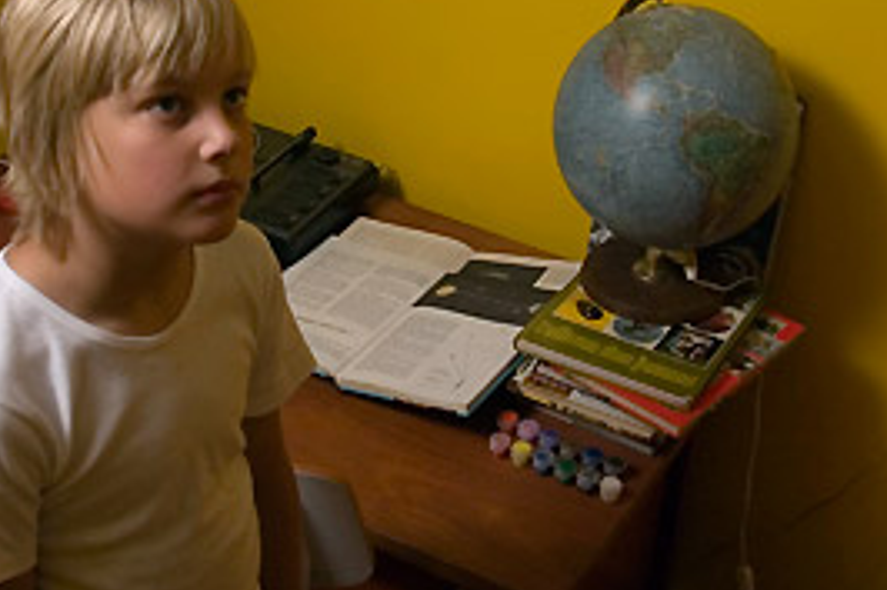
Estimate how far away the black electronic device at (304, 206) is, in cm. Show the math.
Edge pixels: (286, 134), (286, 267)
Actual size ≈ 21.4 cm
Apparent size = 267 − 134 = 133 px
Focal length ≈ 1500 px
Distance from the camera = focal length × actual size ÷ apparent size = 1500 × 21.4 ÷ 133 = 241.4 cm
